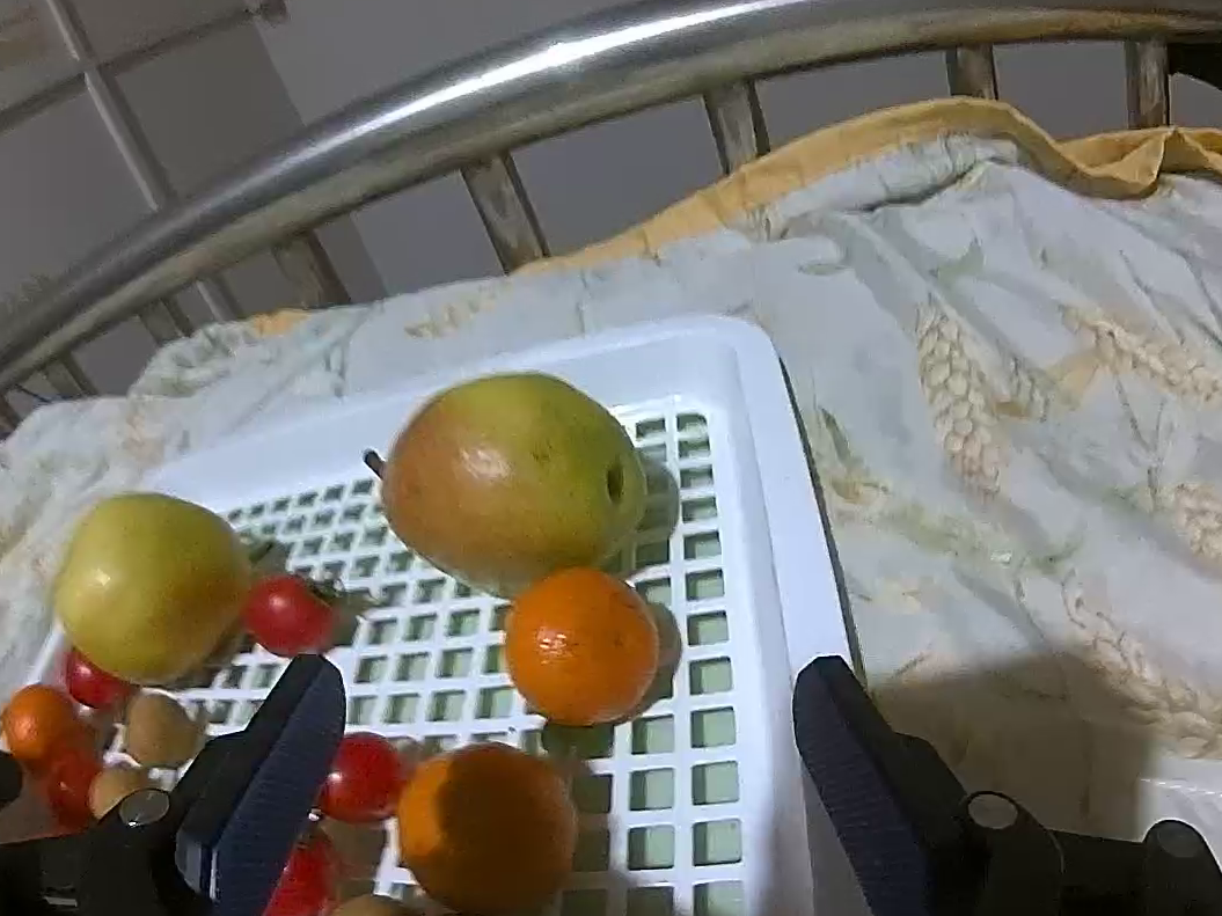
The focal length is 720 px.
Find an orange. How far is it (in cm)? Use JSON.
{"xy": [582, 635], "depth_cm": 16.5}
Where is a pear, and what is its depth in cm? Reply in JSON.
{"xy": [511, 478], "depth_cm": 18.3}
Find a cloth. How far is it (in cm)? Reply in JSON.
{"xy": [1148, 452], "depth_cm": 17.5}
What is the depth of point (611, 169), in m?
1.312
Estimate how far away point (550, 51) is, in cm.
32.5
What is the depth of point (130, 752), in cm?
20.0
